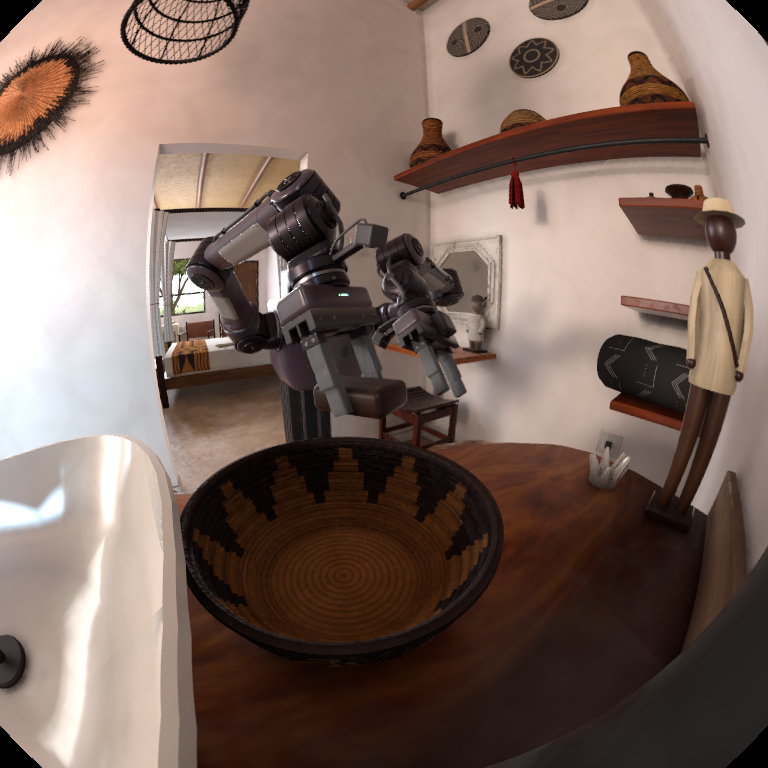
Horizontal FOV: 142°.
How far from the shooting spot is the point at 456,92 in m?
1.575

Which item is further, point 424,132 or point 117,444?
point 424,132

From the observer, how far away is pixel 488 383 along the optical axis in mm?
1942

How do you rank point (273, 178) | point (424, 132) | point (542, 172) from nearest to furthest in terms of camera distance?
point (542, 172) → point (424, 132) → point (273, 178)

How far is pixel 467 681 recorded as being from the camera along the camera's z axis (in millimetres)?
170

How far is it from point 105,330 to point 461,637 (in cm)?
182.8

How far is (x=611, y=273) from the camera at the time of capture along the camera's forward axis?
1.162 metres

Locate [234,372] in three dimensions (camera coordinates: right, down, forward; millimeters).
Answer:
(-1798, -138, 3430)

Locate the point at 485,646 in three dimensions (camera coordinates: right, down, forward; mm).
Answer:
(95, 245, 205)

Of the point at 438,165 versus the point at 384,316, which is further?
the point at 438,165

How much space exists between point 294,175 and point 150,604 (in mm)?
472

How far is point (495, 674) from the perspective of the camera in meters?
0.173

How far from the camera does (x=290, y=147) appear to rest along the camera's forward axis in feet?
4.656

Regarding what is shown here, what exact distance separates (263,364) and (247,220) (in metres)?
3.531

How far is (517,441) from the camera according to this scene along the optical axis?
179.9cm

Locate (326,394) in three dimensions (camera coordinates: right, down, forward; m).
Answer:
(-0.058, 0.011, 0.307)

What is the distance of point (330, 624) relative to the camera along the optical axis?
0.751 feet

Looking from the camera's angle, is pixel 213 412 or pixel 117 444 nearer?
pixel 117 444

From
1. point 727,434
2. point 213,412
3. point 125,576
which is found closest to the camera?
point 125,576

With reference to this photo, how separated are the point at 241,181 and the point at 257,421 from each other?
11.581 feet

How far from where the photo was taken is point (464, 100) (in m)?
1.550

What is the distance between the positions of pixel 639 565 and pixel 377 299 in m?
1.982

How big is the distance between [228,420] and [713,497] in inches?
128.44
